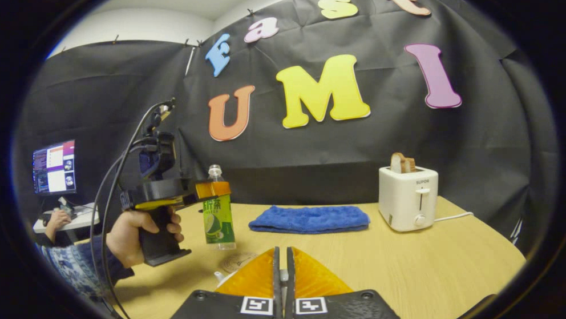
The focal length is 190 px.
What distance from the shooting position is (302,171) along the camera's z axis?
2.254 ft

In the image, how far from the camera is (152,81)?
3.198 feet

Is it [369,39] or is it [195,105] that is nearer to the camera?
[369,39]

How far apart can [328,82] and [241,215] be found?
0.673 meters

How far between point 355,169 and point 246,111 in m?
0.576

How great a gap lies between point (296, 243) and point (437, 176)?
38.8 centimetres

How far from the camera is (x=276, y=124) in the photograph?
75.5 centimetres

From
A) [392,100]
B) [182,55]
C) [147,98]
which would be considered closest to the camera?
[392,100]

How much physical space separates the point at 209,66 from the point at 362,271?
1.419 m

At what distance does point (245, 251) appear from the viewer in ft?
1.237

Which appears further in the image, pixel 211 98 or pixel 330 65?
pixel 211 98

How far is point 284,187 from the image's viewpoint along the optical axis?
0.727 meters

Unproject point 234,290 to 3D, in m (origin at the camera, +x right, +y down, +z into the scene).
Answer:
(-0.027, 0.079, 0.071)

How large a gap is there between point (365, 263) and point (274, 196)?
1.718 feet

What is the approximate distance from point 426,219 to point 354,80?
57.1 centimetres

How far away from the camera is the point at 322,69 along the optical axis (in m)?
0.653

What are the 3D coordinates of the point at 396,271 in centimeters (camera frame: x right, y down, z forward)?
(19.7, 21.8, 21.1)

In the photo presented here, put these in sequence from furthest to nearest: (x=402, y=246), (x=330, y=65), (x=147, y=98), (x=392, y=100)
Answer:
1. (x=147, y=98)
2. (x=330, y=65)
3. (x=392, y=100)
4. (x=402, y=246)

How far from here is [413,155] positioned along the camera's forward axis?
49.2 centimetres

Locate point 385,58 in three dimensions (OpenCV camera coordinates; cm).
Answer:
(38.6, -44.1, 50.9)

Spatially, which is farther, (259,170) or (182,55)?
(182,55)

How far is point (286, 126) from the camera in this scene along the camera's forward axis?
28.74 inches

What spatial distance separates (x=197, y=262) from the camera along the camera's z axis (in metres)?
0.319
